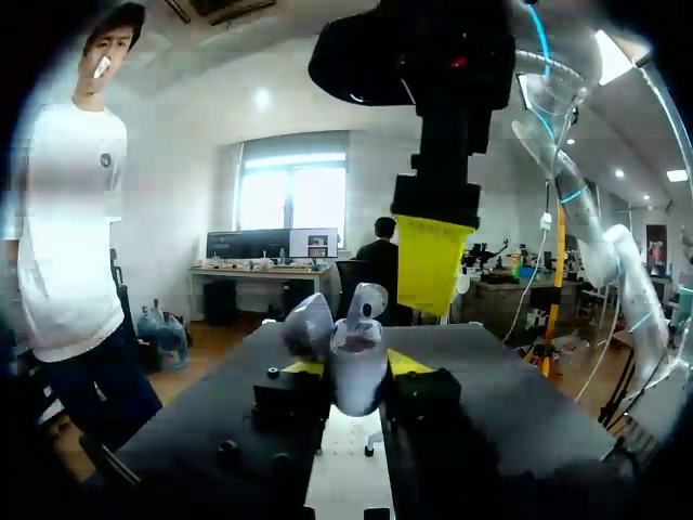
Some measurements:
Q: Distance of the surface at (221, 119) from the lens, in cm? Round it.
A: About 201 centimetres.
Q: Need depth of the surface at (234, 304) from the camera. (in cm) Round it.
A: It's roughly 283 centimetres from the lens.
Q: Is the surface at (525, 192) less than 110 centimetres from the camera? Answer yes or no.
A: no
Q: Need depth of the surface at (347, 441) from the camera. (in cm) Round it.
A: It's roughly 22 centimetres from the lens.
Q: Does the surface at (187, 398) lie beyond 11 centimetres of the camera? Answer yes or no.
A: yes
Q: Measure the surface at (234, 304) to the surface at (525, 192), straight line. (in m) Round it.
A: Roughly 4.55 metres in a straight line.
